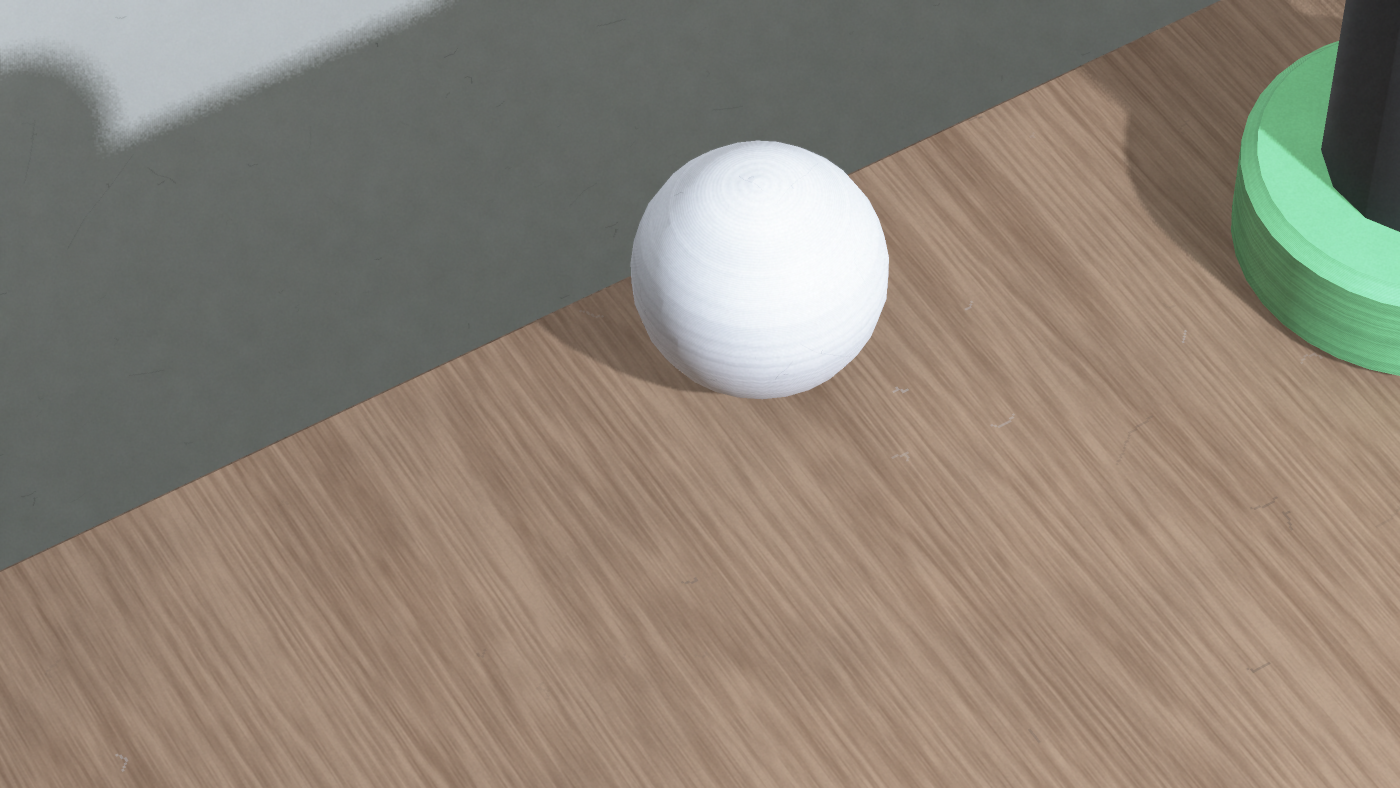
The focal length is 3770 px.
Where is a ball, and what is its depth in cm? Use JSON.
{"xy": [759, 270], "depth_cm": 94.0}
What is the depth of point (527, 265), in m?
1.56
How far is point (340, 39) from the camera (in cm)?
140.3
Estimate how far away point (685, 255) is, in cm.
94.7
